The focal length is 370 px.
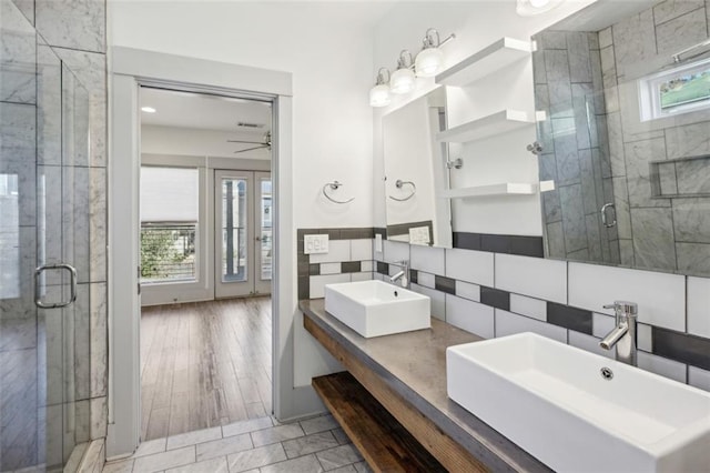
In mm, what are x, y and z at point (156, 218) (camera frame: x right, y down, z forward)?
(-2890, -267, 5344)

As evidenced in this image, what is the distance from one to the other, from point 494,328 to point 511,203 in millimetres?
530

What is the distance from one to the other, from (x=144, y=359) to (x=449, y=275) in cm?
299

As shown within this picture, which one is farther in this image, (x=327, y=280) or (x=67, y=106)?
(x=327, y=280)

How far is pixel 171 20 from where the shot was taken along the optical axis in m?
2.00

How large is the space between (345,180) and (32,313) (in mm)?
1732

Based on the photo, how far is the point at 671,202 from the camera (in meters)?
0.96

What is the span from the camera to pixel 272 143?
7.56ft

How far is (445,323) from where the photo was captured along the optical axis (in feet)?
5.99

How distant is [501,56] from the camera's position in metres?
1.40

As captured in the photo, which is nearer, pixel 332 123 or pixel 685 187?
pixel 685 187

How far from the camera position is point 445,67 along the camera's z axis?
1840 mm

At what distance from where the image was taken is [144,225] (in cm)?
530

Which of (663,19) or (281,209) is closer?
(663,19)

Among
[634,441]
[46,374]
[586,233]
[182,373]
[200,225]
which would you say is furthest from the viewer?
[200,225]

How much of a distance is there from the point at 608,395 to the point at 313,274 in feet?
5.48

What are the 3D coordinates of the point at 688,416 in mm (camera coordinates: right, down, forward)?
(749, 405, 823)

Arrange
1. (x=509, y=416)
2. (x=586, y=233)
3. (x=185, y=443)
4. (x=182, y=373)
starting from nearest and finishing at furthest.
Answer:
(x=509, y=416), (x=586, y=233), (x=185, y=443), (x=182, y=373)

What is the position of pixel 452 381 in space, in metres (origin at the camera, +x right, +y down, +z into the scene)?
(0.28, 0.41, 1.04)

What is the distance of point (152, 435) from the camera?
2154 millimetres

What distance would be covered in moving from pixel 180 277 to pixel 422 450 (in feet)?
16.0

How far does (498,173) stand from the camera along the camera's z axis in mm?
1543

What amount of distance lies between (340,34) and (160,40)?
3.57 ft
